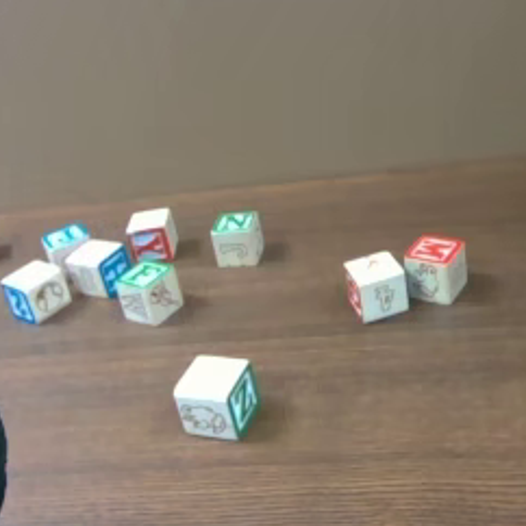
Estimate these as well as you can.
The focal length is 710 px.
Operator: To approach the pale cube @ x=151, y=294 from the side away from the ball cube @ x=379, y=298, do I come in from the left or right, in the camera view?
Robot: Left
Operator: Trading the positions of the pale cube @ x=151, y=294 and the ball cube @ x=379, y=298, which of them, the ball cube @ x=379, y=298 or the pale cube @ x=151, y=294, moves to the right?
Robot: The pale cube
